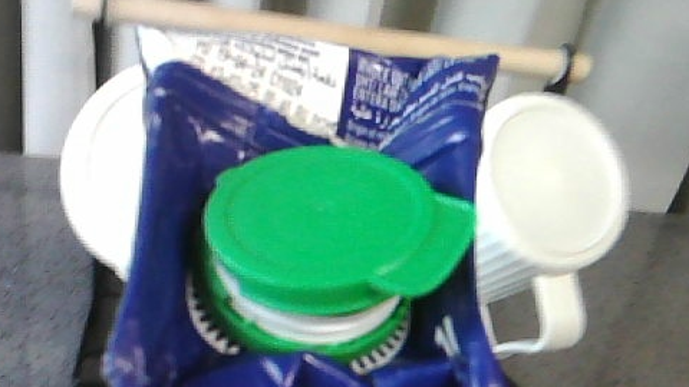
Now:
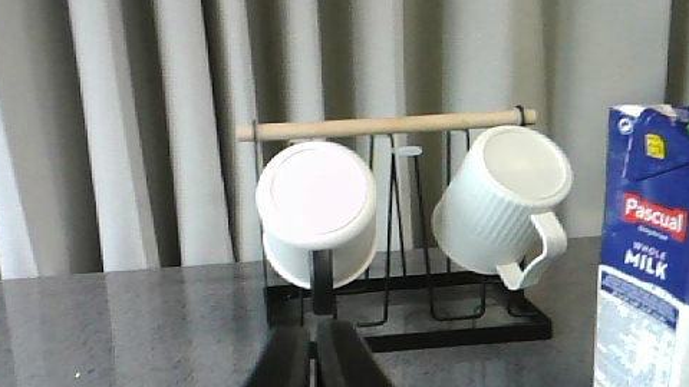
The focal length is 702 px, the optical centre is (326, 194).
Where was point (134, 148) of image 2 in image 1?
out of view
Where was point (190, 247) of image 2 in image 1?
[35, 129]
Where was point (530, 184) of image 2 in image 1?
[554, 220]
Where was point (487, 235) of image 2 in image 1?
hidden
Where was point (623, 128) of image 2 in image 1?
out of view
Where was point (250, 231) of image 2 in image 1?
hidden
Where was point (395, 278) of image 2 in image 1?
hidden
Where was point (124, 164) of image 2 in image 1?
out of view
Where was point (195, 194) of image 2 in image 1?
[48, 55]
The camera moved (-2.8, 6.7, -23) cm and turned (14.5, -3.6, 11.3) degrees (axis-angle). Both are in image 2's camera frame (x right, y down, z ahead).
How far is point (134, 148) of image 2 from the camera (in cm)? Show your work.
Match in image 1: out of view, so can't triangulate
Depth by eye ≈ 72.6 cm
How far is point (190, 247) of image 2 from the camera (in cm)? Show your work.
Match in image 1: (35, 129)
Lens distortion: small
With the camera's turn undone = (35, 129) rotated by (-14.5, 3.6, -11.3) degrees = (91, 360)
Disparity in y = 360 − 247 = 113 px
Pixels from centre = 360 − 194 = 166 px
Depth = (focal length × move down − pixels from centre × move ahead) / disparity = (702 × 6.7 − 166 × (-23)) / 113 = (4703.4 − (-3818)) / 113 = 8521.4 / 113 = 75.4 cm
